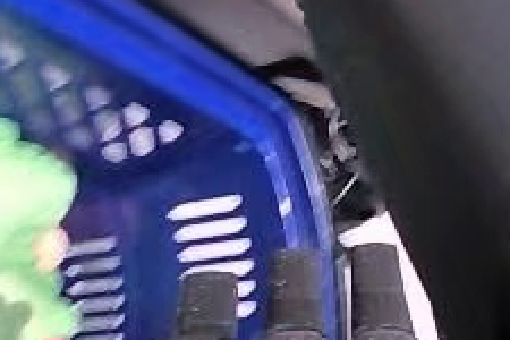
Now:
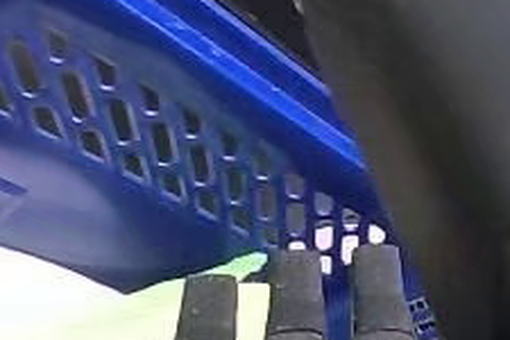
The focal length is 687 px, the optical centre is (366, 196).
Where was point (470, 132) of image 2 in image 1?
on the gripper
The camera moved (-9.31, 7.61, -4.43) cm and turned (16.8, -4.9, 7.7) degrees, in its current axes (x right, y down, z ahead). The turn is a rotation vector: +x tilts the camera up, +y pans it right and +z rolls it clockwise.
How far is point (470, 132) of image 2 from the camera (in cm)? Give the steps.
In image 1: it moves with the camera, so can't triangulate
Depth by eye ≈ 5.9 cm
